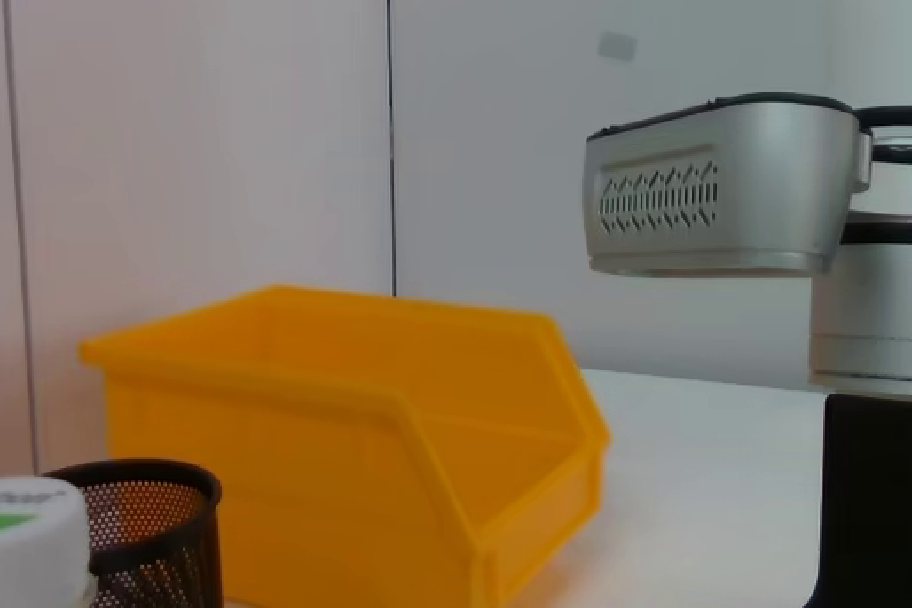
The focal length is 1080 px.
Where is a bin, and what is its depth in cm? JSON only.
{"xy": [403, 449], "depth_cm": 44.3}
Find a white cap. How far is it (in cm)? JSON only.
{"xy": [45, 545], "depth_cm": 18.4}
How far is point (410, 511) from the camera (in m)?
0.447
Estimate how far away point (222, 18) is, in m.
0.709
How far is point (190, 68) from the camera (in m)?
0.681
